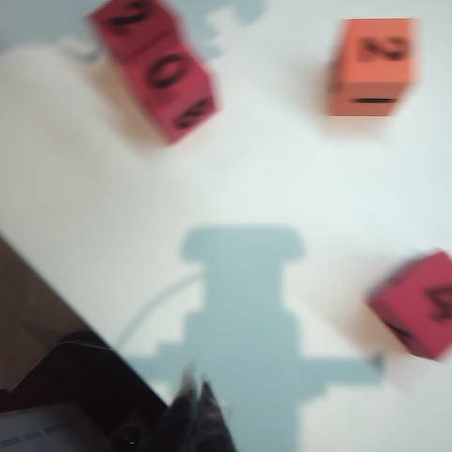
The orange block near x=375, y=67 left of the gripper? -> no
